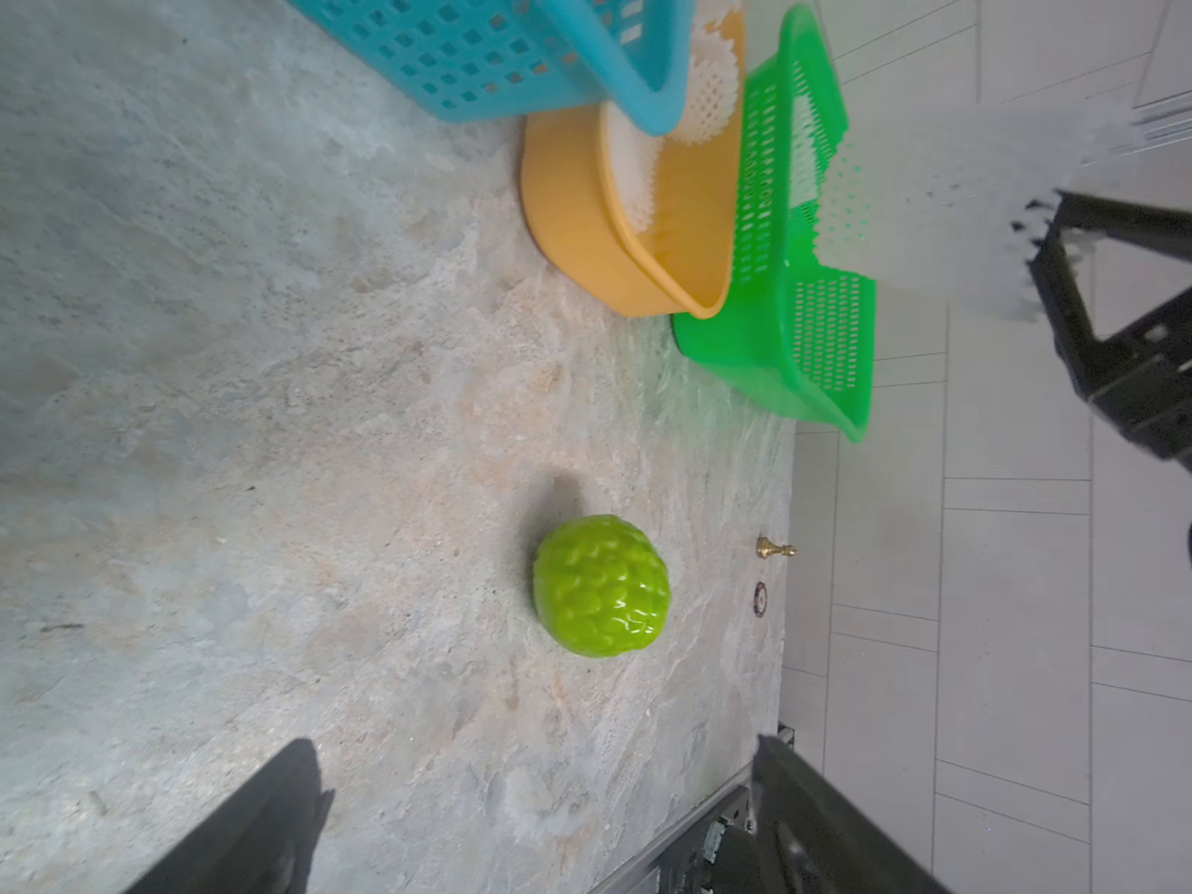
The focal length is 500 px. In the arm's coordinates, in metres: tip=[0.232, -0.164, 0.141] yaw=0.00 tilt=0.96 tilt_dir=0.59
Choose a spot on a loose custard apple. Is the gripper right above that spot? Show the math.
Loose custard apple: at (600, 587)
Going straight down, the gripper lands at: (263, 625)
Error right in the picture: about 0.136 m
Error up in the picture: about -0.004 m
Picture right, in the arm's axes = (cos(yaw), sin(yaw)) = (cos(0.00), sin(0.00)) = (1.000, 0.000)
Picture up, in the arm's axes = (-sin(yaw), cos(yaw)) = (0.000, 1.000)
Move = error right * picture right + error up * picture up = 0.136 * (1.000, 0.000) + (-0.004) * (0.000, 1.000) = (0.136, -0.004) m
Target = tip + move = (0.232, -0.164) + (0.136, -0.004) = (0.368, -0.168) m
Length of the move = sqrt(0.136^2 + (-0.004)^2) = 0.136 m
Lined up (within 0.02 m)? 0.136 >= 0.02, so no
